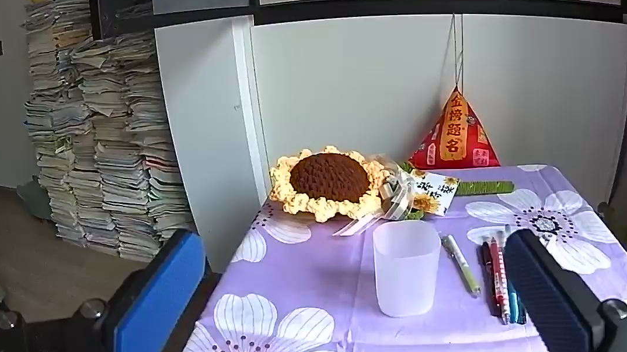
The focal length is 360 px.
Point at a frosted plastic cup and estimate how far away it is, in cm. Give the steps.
Position in the image: (407, 247)
Edge pixels: (374, 270), (437, 266)
Size in the image = √((437 − 374)² + (270 − 266)²) = 63 px
Physical size ≈ 6.6 cm
Distance from the camera = focal length × physical size ÷ size in the image = 360 × 6.6 ÷ 63 = 37.7 cm
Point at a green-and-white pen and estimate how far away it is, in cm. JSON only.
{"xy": [462, 263], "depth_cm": 44.4}
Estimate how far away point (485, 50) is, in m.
0.838
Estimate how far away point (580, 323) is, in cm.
6.2
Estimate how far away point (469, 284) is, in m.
0.408
